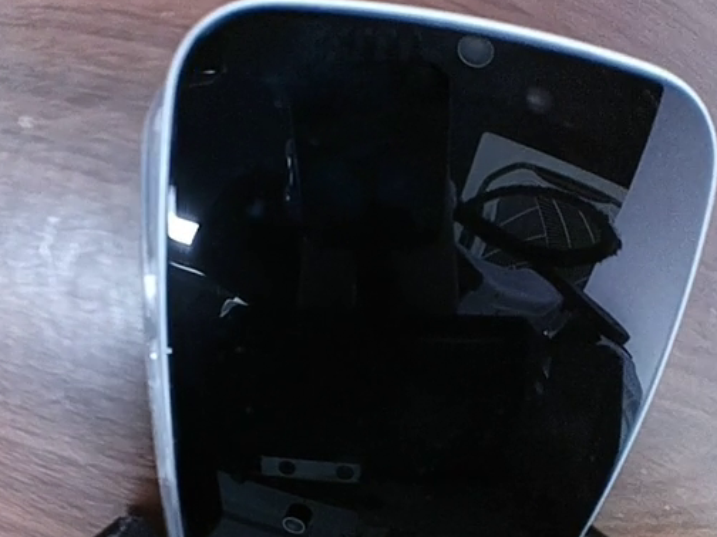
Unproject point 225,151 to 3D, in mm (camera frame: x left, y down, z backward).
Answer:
(20, -18, -71)

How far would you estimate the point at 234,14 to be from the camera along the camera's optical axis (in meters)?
0.066

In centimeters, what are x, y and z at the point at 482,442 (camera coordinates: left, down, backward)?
(-2.3, 3.2, -8.4)

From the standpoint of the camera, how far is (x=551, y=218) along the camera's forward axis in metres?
0.077

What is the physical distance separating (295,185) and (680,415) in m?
0.095

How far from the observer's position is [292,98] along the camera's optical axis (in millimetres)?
70

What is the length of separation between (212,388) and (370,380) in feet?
0.089

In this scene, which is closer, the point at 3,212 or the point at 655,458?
the point at 3,212

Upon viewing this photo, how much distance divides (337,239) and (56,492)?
0.275 ft

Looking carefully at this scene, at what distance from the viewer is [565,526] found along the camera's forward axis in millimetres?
86

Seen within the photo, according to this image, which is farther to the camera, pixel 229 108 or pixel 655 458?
pixel 655 458

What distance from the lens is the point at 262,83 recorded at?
2.71 inches

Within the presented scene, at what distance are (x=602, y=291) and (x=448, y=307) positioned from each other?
0.030 metres

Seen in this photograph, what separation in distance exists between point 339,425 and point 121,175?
5.6 centimetres

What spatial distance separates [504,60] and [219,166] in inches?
1.89

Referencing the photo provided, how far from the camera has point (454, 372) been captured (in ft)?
0.265

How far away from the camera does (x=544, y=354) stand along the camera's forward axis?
0.268 feet

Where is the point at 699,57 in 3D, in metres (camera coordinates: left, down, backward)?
(-0.066, -0.041, -0.071)

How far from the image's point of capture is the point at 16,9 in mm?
62

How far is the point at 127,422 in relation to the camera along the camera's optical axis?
8.1 cm
